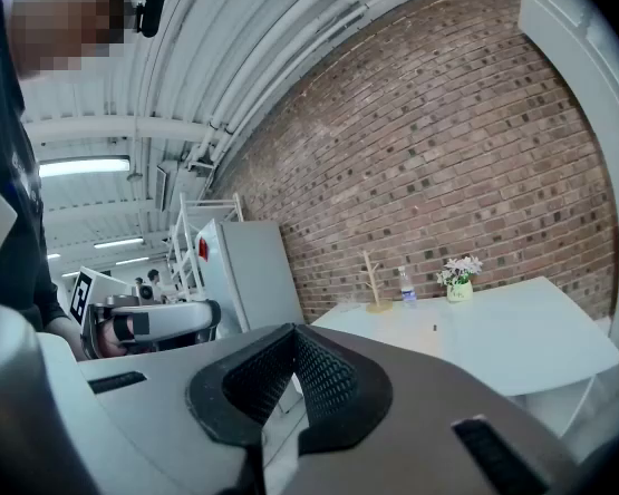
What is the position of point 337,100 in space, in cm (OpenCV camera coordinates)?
(20.9, -98.7, 91.1)

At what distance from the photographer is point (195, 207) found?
1368mm

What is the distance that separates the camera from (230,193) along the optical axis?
198.9cm

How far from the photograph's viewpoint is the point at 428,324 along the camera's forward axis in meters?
0.59

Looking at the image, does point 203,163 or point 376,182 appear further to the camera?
point 203,163

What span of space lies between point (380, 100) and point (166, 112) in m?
2.00

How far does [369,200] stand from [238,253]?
2.904 ft

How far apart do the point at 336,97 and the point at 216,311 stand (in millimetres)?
1361

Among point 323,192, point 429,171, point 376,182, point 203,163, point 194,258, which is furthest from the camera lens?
point 203,163

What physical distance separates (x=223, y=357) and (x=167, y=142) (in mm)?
2649

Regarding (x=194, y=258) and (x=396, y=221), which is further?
(x=194, y=258)

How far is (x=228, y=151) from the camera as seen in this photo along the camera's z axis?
1.89 meters

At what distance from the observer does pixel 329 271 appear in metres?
1.21

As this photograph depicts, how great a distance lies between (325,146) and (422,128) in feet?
2.01

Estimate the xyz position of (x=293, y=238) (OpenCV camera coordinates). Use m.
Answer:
(-0.129, -0.078, 1.379)

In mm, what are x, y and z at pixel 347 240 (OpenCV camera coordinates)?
(245, -46, 1077)

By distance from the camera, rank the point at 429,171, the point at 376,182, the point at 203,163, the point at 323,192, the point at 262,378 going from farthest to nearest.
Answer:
1. the point at 203,163
2. the point at 323,192
3. the point at 376,182
4. the point at 429,171
5. the point at 262,378

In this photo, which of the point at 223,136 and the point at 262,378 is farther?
the point at 223,136

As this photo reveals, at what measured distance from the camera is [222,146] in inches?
58.90

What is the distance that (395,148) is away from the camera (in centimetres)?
78.6

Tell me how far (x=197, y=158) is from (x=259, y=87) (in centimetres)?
115.1

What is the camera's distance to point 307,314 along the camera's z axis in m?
1.42

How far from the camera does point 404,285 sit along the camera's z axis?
75.6cm
